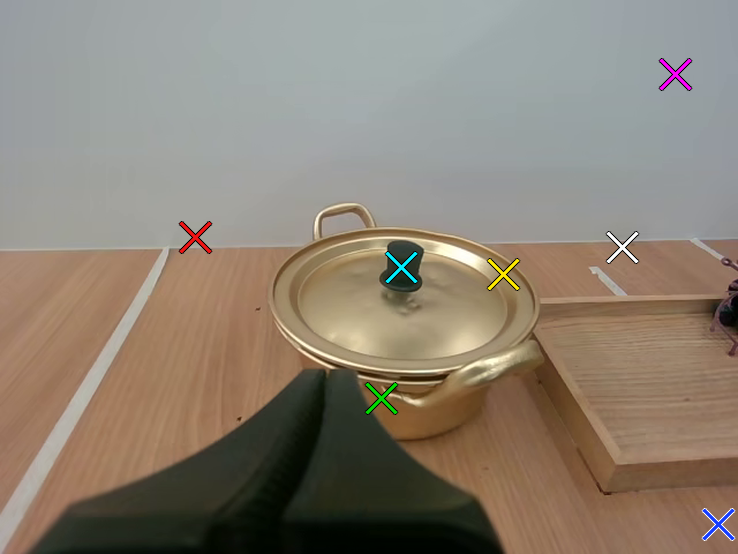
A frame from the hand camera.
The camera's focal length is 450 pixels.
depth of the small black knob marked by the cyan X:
27.5 cm.
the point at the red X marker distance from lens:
47.5 cm.
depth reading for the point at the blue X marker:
23.7 cm.
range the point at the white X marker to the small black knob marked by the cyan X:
36.6 cm.
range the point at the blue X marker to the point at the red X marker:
47.7 cm.
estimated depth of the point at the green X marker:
23.9 cm.
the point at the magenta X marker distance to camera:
43.6 cm.
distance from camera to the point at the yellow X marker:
31.2 cm.
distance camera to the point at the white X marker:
52.0 cm.
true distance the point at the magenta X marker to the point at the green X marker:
43.9 cm.
